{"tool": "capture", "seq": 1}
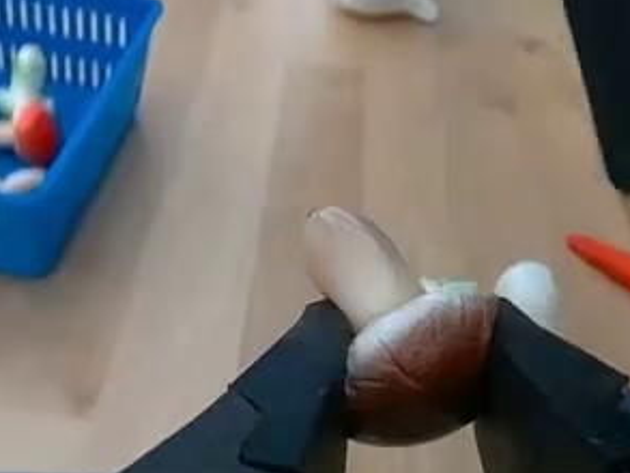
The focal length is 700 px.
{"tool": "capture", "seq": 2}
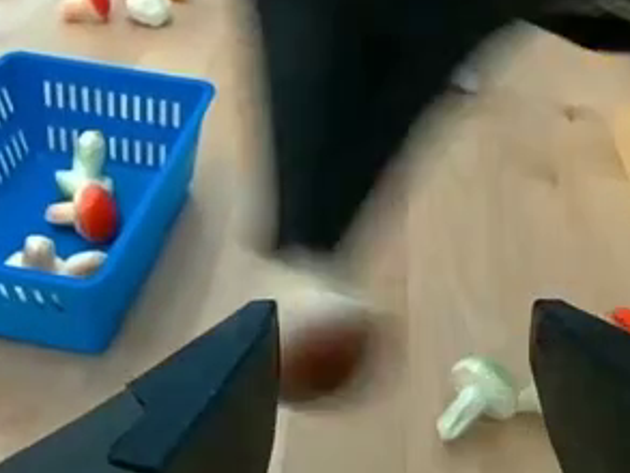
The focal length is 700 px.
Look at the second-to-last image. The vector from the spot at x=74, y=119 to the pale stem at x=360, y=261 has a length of 11.1 inches.
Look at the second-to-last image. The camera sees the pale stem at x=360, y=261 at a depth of 4.1 inches.
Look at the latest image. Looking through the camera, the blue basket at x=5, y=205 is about 14.0 inches away.
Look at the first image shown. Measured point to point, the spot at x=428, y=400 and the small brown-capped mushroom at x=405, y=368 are 0.2 inches apart.
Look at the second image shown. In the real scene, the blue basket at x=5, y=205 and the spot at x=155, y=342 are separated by 4.7 inches, point to point.
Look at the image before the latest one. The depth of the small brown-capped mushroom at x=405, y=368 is 3.5 inches.
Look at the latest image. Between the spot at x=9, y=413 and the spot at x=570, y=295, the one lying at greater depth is the spot at x=570, y=295.
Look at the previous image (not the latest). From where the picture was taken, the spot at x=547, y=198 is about 14.1 inches away.
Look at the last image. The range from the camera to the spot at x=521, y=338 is 12.6 inches.
